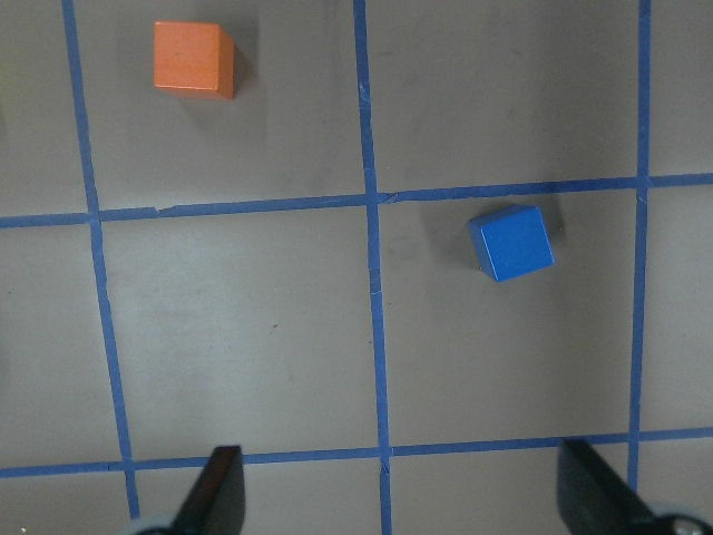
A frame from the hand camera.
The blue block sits 0.283 m from the gripper's fingertips.
